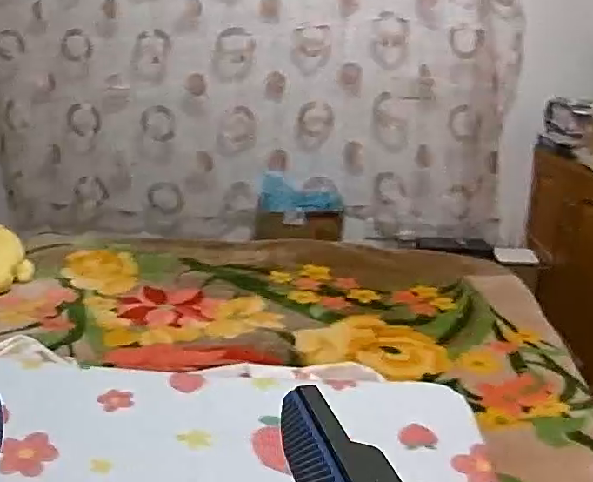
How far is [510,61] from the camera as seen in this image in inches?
76.47

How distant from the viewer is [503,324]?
115.4cm

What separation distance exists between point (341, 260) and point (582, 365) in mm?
970

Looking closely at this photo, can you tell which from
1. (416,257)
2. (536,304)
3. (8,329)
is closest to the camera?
(8,329)

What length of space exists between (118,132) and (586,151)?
1.740 metres

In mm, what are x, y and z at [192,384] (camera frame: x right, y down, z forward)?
(-88, 125, 463)

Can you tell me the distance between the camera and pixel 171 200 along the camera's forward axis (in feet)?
6.843

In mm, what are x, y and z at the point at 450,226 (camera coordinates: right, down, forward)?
(615, -58, 2120)

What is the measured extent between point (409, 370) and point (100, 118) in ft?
5.089

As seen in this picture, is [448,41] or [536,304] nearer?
[536,304]

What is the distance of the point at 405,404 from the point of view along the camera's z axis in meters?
0.456

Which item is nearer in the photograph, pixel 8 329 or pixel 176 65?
pixel 8 329

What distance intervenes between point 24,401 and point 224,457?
0.600ft

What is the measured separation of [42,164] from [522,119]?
1.923 meters

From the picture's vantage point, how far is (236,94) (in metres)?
1.990

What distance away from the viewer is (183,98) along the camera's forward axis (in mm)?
1982

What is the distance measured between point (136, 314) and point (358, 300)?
0.488 metres

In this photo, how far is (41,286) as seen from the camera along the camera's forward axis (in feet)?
3.710

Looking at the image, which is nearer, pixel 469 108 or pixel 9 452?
pixel 9 452

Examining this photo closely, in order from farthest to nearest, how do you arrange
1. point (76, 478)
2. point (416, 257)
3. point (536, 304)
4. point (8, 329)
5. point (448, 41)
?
point (448, 41), point (416, 257), point (536, 304), point (8, 329), point (76, 478)

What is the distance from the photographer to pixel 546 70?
1957mm

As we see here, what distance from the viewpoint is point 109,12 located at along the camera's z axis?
186.4 cm

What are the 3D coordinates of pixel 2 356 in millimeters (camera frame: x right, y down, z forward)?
(-282, 114, 472)
